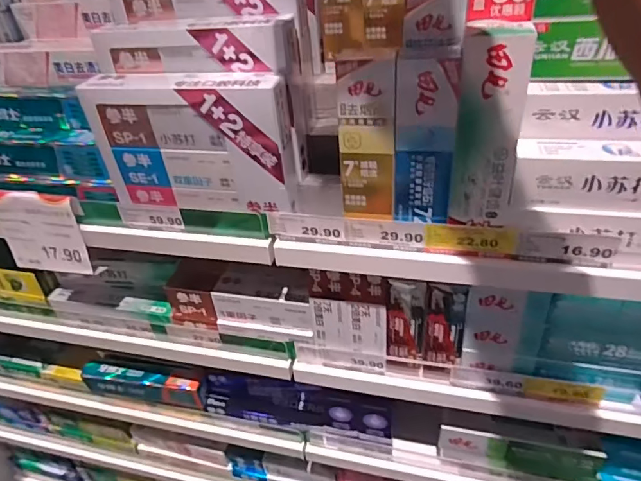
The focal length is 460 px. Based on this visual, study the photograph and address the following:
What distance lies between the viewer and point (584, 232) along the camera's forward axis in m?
0.468

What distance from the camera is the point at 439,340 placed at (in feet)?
1.986

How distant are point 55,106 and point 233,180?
28.3 cm

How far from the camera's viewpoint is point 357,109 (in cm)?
43.9

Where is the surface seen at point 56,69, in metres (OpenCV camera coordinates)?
(-0.357, -0.231, 0.599)

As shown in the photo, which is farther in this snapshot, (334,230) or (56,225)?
(56,225)

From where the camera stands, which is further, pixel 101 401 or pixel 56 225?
pixel 101 401

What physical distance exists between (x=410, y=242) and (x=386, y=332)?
162 mm

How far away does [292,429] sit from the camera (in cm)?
82.1

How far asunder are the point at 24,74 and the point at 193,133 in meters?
0.320

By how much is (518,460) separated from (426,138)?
0.553 metres

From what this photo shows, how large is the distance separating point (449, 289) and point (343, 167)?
0.658 feet

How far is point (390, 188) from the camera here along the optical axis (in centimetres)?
48.3

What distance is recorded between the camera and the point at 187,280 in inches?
28.09

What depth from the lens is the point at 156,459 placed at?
108.5 cm

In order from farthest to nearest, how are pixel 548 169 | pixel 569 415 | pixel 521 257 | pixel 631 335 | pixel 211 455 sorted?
pixel 211 455
pixel 569 415
pixel 631 335
pixel 521 257
pixel 548 169

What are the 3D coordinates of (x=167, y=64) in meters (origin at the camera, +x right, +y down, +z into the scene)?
(-0.172, -0.199, 0.503)

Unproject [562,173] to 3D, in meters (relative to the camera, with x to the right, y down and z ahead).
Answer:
(0.232, -0.065, 0.445)

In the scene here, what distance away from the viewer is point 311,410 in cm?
81.4

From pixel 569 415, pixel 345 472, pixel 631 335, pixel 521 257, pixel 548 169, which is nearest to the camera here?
pixel 548 169

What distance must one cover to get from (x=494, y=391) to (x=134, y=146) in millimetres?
554

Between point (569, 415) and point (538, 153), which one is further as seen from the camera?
point (569, 415)

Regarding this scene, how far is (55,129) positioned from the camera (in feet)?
1.973
